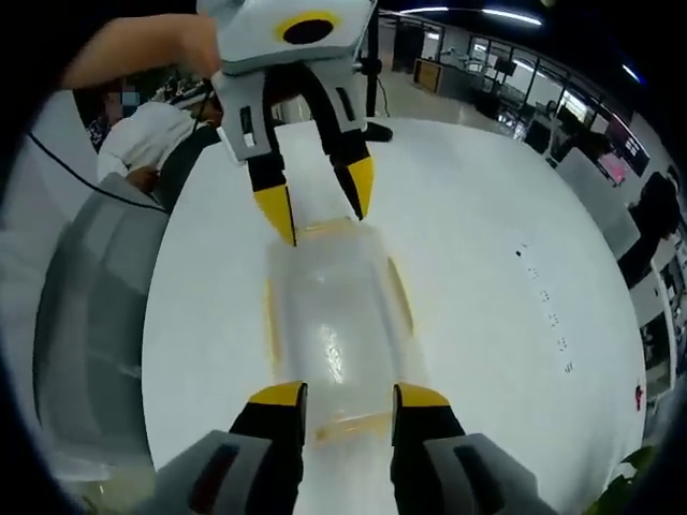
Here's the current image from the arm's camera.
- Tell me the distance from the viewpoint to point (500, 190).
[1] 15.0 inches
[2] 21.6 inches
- 1
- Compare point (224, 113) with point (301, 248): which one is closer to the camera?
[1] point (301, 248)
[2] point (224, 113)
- 2
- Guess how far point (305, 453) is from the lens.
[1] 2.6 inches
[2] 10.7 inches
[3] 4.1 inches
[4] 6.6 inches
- 4
